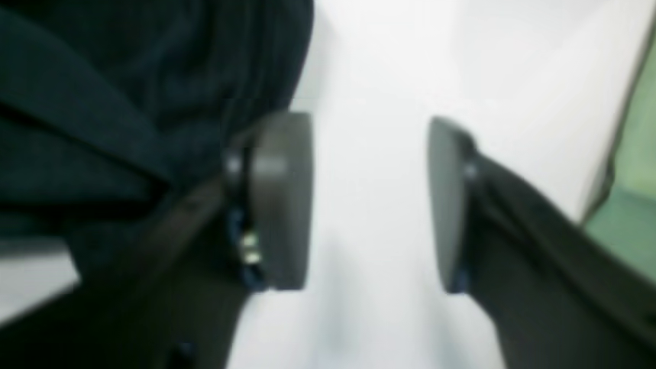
pixel (266, 323) observed depth = 20.3 cm
straight-line distance pixel (402, 46) to pixel (198, 15) = 9.4 cm
distant one of pixel (353, 14), pixel (73, 264) = pixel (353, 14)
3D distance between pixel (73, 264) and pixel (94, 95) = 6.2 cm
distant one of pixel (350, 85), pixel (94, 95) = pixel (350, 85)
